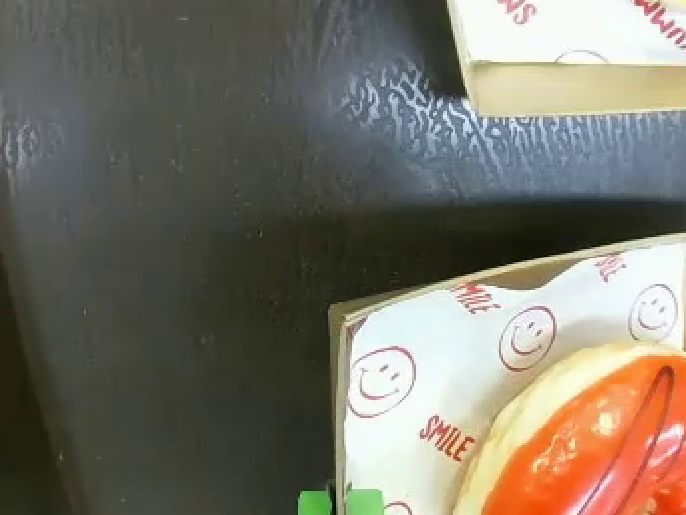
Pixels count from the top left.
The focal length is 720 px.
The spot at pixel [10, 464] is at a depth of 20 centimeters.
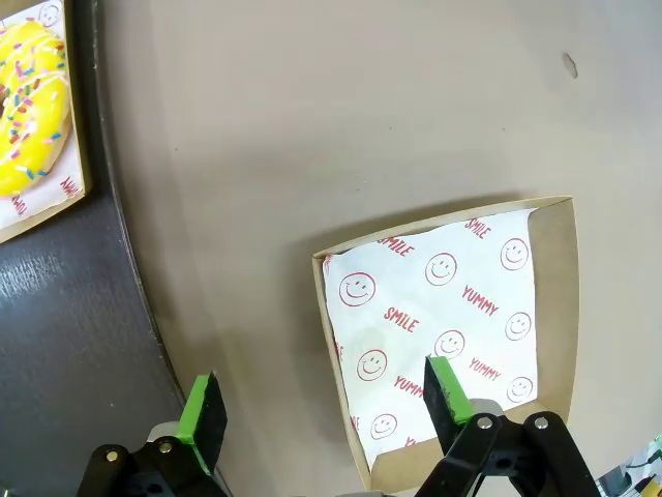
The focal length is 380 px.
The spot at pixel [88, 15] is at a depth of 13 centimeters.
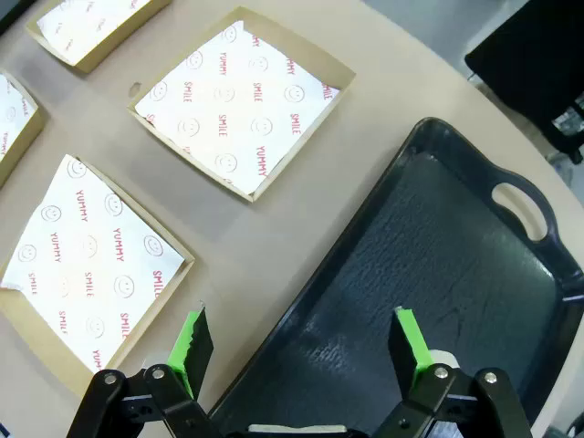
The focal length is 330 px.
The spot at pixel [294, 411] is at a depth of 23 centimeters.
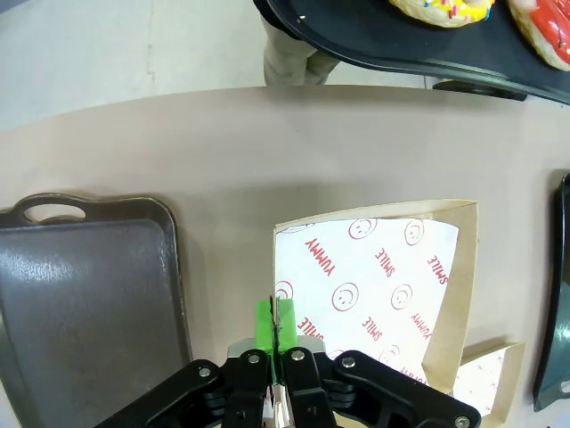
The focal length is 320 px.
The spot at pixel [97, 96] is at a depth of 107 centimeters.
